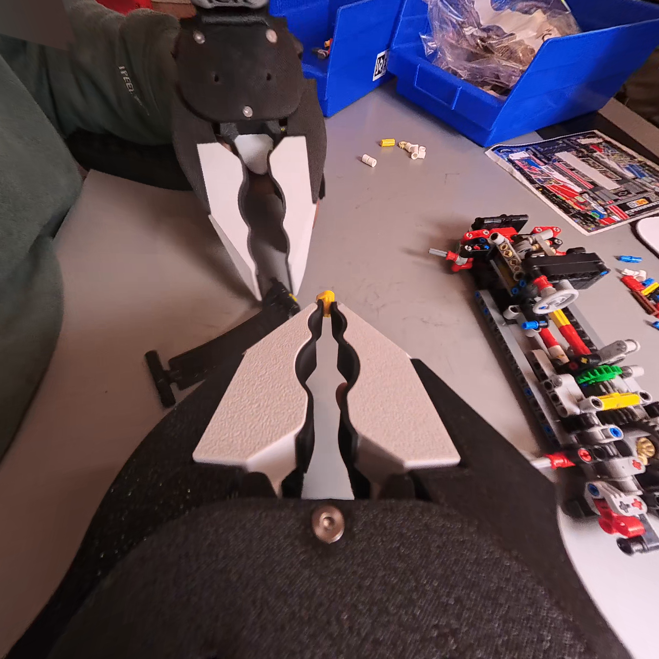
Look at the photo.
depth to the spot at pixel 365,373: 8.8 centimeters
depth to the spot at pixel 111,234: 24.7 centimeters
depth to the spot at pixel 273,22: 15.9 centimeters
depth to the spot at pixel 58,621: 4.2 centimeters
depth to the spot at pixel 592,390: 17.1 centimeters
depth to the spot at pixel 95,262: 23.1 centimeters
